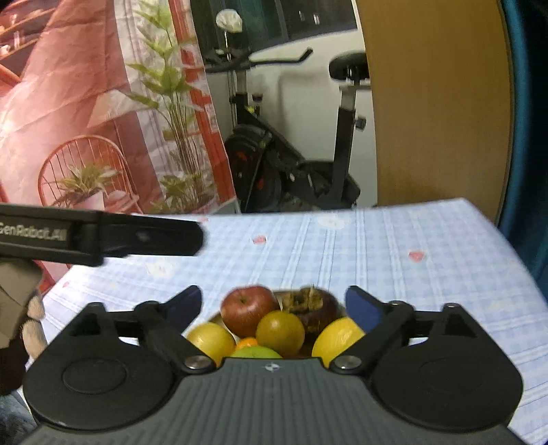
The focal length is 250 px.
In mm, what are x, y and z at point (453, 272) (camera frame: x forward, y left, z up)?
(272, -244, -65)

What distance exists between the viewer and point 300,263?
1.207 feet

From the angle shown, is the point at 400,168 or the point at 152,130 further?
the point at 152,130

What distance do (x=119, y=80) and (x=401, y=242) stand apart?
3.573 ft

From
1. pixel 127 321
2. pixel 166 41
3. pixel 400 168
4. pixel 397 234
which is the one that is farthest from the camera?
pixel 166 41

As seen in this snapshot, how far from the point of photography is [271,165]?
3.979ft

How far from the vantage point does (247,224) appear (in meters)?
0.500

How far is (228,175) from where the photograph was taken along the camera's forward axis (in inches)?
51.05

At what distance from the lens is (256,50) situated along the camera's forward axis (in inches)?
51.43

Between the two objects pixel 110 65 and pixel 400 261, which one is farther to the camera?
pixel 110 65

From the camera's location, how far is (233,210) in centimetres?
137.5

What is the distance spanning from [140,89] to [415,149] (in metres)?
1.017

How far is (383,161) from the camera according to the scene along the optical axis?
0.525 m

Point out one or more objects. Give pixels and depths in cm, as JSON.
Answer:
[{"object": "exercise bike", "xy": [291, 164], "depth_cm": 93.2}, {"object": "wooden board", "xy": [435, 103], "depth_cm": 37.1}, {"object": "red apple", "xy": [247, 310], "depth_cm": 23.4}, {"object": "brown-orange round fruit", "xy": [280, 333], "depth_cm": 19.3}, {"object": "dark mangosteen", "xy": [313, 306], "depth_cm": 22.5}, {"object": "green fruit", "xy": [257, 352], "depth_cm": 17.2}]

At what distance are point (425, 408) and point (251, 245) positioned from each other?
40.6 centimetres

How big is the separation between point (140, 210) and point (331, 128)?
39.04 inches

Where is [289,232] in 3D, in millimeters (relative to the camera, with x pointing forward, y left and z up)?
(447, -32, -14)

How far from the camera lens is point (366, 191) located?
1.235m
